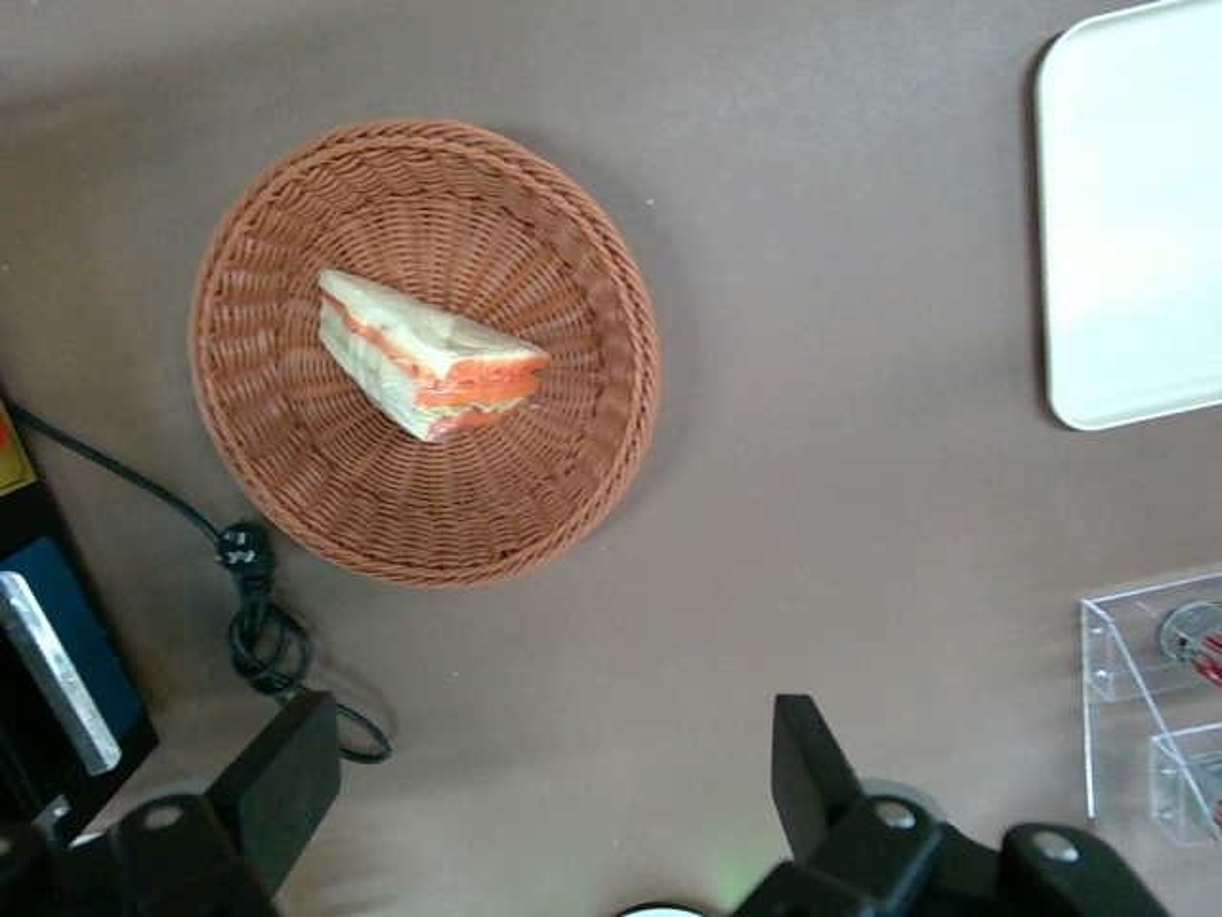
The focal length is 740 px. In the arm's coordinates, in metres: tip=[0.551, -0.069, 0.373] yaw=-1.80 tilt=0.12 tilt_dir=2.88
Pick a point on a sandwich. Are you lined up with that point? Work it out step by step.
Sandwich: at (430, 354)
Where the gripper would land: (596, 398)
Error right in the image ≈ -0.085 m
Error up in the image ≈ 0.045 m
Image right, in the arm's axes = (cos(yaw), sin(yaw)) = (cos(-1.80), sin(-1.80)) = (-0.227, -0.974)
Image up, in the arm's axes = (-sin(yaw), cos(yaw)) = (0.974, -0.227)
Move = error right × image right + error up × image up = -0.085 × (-0.227, -0.974) + 0.045 × (0.974, -0.227) = (0.063, 0.073) m
New position = tip + move = (0.551, -0.069) + (0.063, 0.073) = (0.614, 0.004) m
Length of the move = √(0.063² + 0.073²) = 0.096 m
Lined up (within 0.02 m)? 0.096 ≥ 0.02, so no
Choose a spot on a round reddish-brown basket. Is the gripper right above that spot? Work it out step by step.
Round reddish-brown basket: at (611, 440)
Where the gripper would land: (596, 398)
Error right in the image ≈ 0.011 m
Error up in the image ≈ -0.023 m
Image right, in the arm's axes = (cos(yaw), sin(yaw)) = (cos(-1.80), sin(-1.80)) = (-0.227, -0.974)
Image up, in the arm's axes = (-sin(yaw), cos(yaw)) = (0.974, -0.227)
Move = error right × image right + error up × image up = 0.011 × (-0.227, -0.974) + (-0.023) × (0.974, -0.227) = (-0.025, -0.005) m
New position = tip + move = (0.551, -0.069) + (-0.025, -0.005) = (0.526, -0.074) m
Length of the move = √((-0.025)² + (-0.005)²) = 0.025 m
Lined up (within 0.02 m)? 0.025 ≥ 0.02, so no
